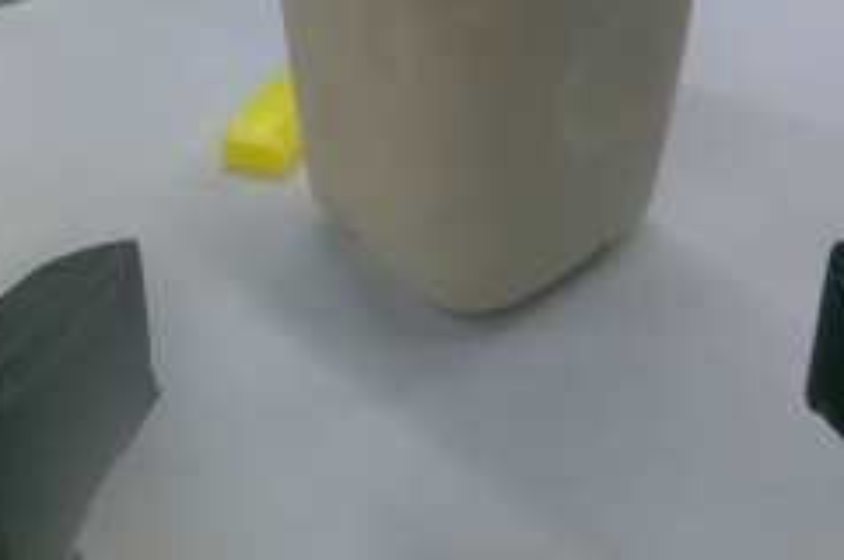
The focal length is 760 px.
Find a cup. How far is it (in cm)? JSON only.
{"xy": [492, 33], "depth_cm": 14.0}
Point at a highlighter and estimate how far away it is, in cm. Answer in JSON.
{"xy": [267, 127], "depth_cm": 24.8}
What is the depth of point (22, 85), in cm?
30.7
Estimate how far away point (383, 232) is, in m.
0.19
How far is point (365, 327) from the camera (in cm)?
19.5
